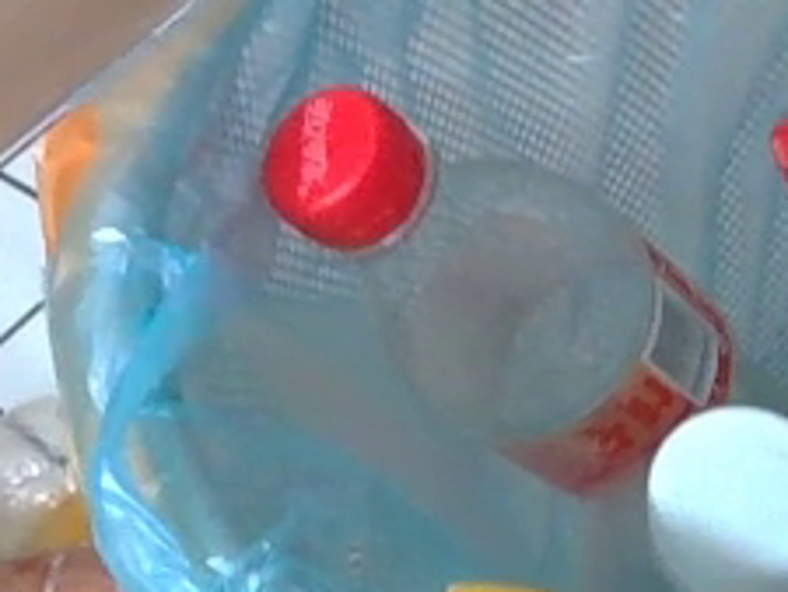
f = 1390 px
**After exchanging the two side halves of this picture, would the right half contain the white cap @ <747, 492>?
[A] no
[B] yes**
A

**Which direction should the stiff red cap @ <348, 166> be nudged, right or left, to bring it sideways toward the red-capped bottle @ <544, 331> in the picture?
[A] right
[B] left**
A

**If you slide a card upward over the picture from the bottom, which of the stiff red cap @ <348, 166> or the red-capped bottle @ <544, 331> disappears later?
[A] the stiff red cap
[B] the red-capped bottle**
A

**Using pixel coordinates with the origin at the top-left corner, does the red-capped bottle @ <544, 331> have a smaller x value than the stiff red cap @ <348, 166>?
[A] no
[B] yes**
A

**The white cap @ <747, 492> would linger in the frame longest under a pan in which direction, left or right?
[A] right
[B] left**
A

